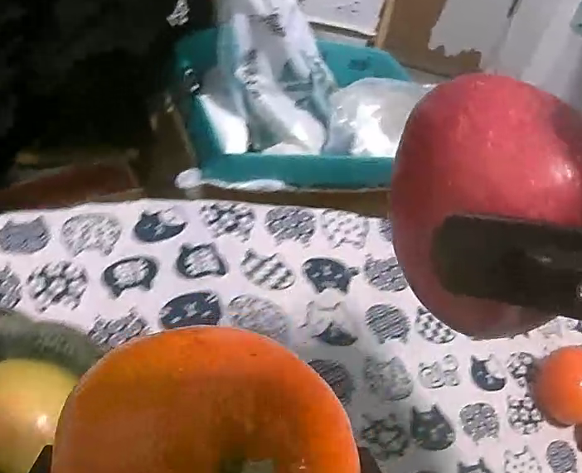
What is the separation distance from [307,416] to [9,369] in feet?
0.64

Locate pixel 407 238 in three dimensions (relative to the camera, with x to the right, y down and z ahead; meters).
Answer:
(0.030, 0.000, 0.127)

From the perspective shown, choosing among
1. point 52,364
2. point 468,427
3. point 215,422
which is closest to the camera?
point 215,422

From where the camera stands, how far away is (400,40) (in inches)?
68.72

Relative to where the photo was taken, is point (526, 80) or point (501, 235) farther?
point (526, 80)

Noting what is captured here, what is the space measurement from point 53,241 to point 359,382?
0.781 ft

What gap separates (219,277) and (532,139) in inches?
10.11

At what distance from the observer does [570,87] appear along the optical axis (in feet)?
5.25

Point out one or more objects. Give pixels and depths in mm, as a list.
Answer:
- yellow-green apple (20, 418): 200 mm
- teal crate (289, 170): 534 mm

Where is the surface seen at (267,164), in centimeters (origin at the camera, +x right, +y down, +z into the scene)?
(-2.3, -7.4, 52.0)

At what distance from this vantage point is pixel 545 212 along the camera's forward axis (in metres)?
0.11

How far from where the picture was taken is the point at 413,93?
24.00 inches

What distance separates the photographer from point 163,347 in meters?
0.09

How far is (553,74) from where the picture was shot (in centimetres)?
165.2

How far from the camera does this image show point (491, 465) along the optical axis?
33.1 centimetres

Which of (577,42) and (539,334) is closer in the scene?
(539,334)

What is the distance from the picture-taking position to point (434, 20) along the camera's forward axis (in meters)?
1.70

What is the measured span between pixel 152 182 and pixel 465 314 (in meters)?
0.62
